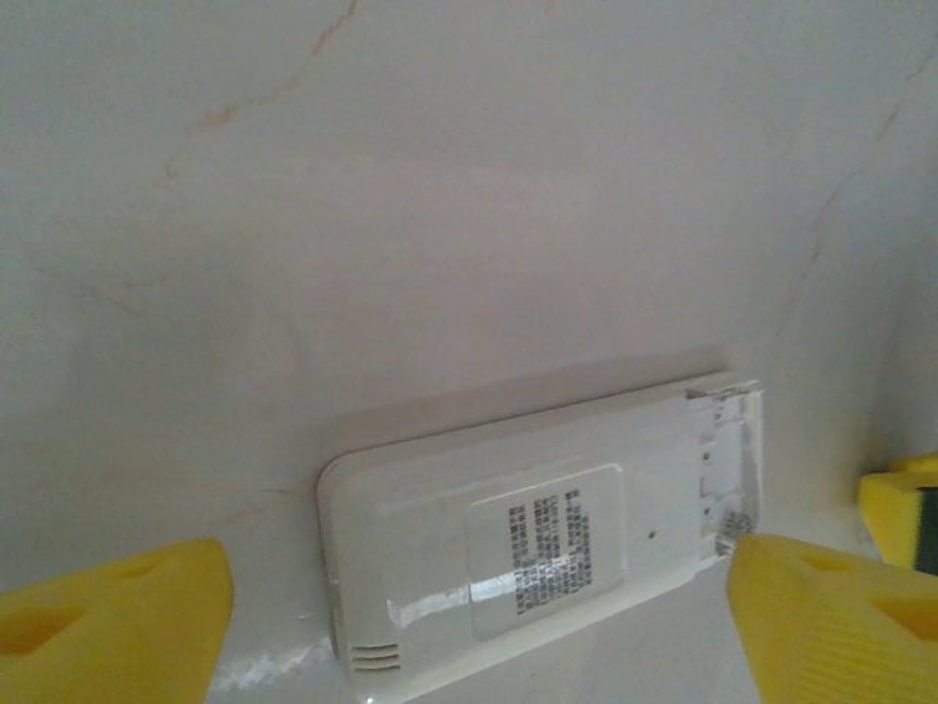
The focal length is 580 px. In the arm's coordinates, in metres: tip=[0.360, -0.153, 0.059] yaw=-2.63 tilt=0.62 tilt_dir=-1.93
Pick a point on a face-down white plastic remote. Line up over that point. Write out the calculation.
Face-down white plastic remote: pixel (441, 514)
Going straight down, the gripper lands at: (421, 520)
Offset right in the image ≈ 0.004 m
Offset up in the image ≈ 0.000 m
Image right, in the arm's axes = (cos(yaw), sin(yaw)) = (cos(-2.63), sin(-2.63)) = (-0.872, -0.490)
Image up, in the arm's axes = (-sin(yaw), cos(yaw)) = (0.490, -0.872)
Move = offset right · image right + offset up · image up = 0.004 · (-0.872, -0.490) + 0.000 · (0.490, -0.872) = (-0.003, -0.002) m
Goal = tip + move = (0.360, -0.153) + (-0.003, -0.002) = (0.357, -0.155) m
Length of the move = √((-0.003)² + (-0.002)²) = 0.004 m
Already lined up (within 0.02 m)? 0.004 < 0.02, so yes
